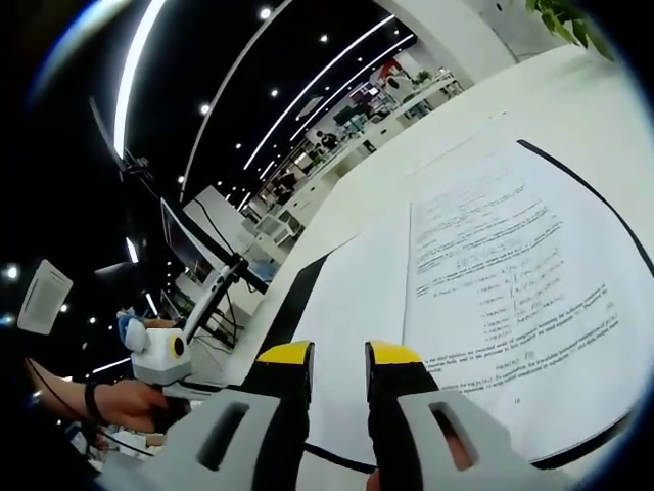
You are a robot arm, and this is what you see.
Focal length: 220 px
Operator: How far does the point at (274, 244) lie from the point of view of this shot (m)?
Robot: 3.45 m
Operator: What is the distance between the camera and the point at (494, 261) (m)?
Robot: 0.13 m
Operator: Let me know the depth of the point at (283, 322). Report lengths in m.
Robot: 0.35 m
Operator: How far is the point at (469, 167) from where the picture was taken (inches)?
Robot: 10 in
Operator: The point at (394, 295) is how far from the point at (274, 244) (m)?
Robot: 3.42 m
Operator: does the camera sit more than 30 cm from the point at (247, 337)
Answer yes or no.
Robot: yes
